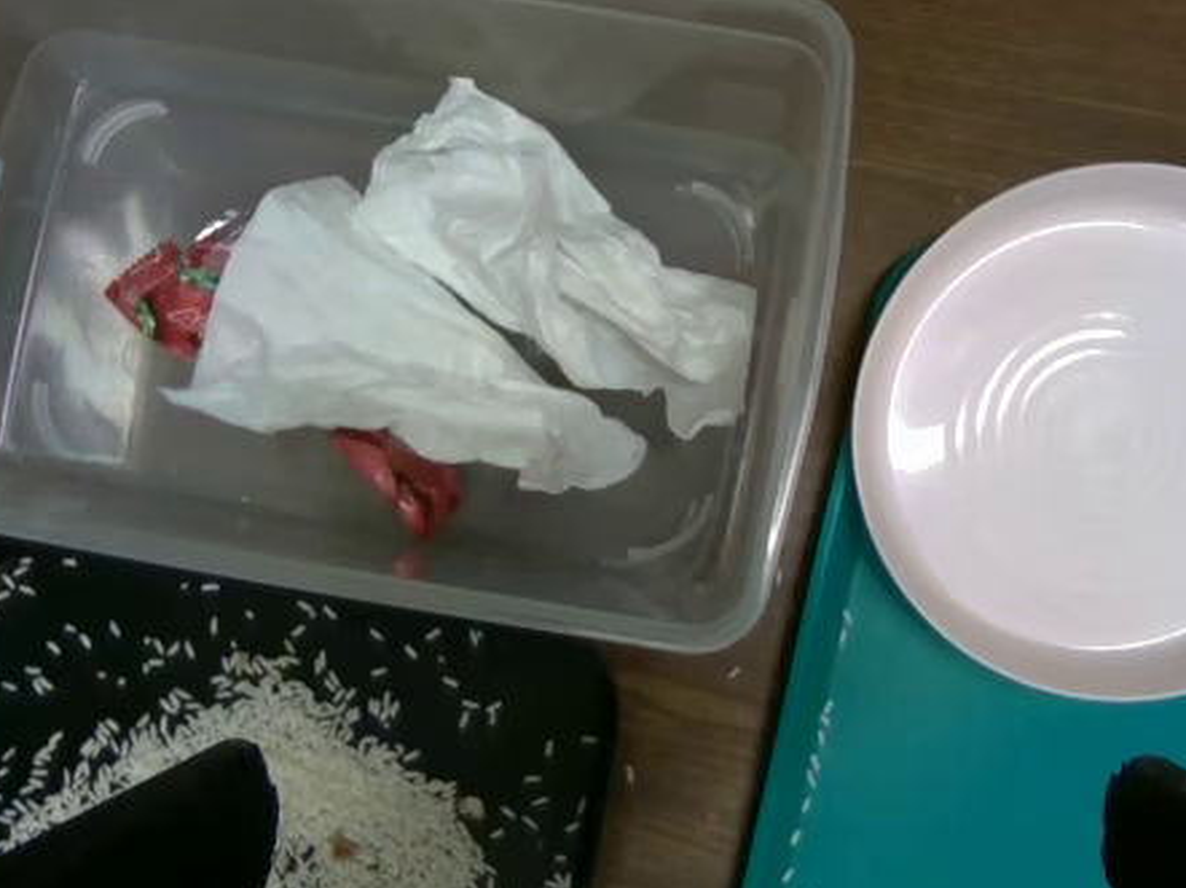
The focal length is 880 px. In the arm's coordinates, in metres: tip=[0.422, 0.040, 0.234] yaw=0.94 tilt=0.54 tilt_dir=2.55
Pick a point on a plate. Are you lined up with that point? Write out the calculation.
Plate: pixel (1130, 401)
Spot straight below the gripper: (703, 656)
Gap right in the image: about 0.157 m
Gap up in the image: about 0.086 m
Image right, in the arm's axes = (cos(yaw), sin(yaw)) = (cos(0.94), sin(0.94)) = (0.590, 0.808)
Image up, in the arm's axes = (-sin(yaw), cos(yaw)) = (-0.808, 0.590)
Move = gap right * image right + gap up * image up = 0.157 * (0.590, 0.808) + 0.086 * (-0.808, 0.590) = (0.023, 0.178) m
Goal = tip + move = (0.422, 0.040) + (0.023, 0.178) = (0.445, 0.218) m
Length of the move = sqrt(0.023^2 + 0.178^2) = 0.179 m
Lined up (within 0.02 m)? 0.179 >= 0.02, so no
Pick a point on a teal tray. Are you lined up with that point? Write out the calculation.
Teal tray: pixel (935, 846)
Spot straight below the gripper: (703, 656)
Gap right in the image: about 0.084 m
Gap up in the image: about -0.080 m
Image right, in the arm's axes = (cos(yaw), sin(yaw)) = (cos(0.94), sin(0.94)) = (0.590, 0.808)
Image up, in the arm's axes = (-sin(yaw), cos(yaw)) = (-0.808, 0.590)
Move = gap right * image right + gap up * image up = 0.084 * (0.590, 0.808) + (-0.080) * (-0.808, 0.590) = (0.114, 0.021) m
Goal = tip + move = (0.422, 0.040) + (0.114, 0.021) = (0.536, 0.061) m
Length of the move = sqrt(0.114^2 + 0.021^2) = 0.116 m
Lined up (within 0.02 m)? 0.116 >= 0.02, so no
